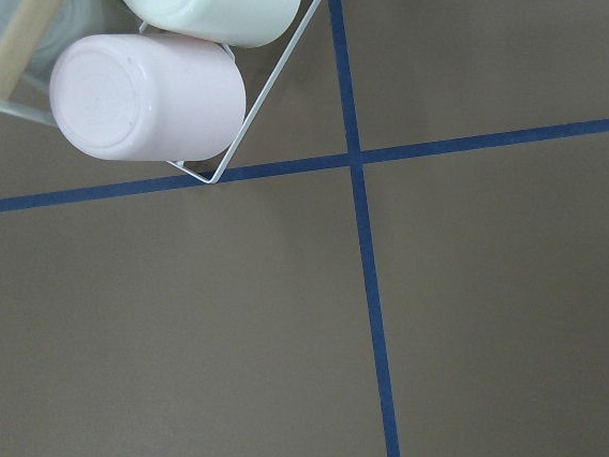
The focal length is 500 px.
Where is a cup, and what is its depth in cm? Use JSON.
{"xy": [159, 98], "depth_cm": 23.1}
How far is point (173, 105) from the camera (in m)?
0.24
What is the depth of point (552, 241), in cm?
38.5
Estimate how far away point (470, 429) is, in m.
0.39
